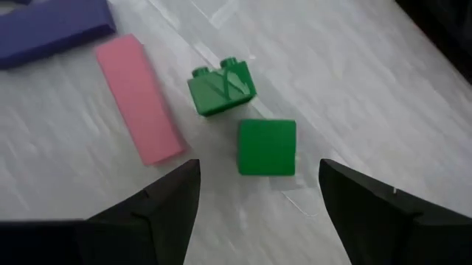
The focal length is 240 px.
how far r the fingers from the pink long block at pixel <139, 97> Answer: 8.3 centimetres
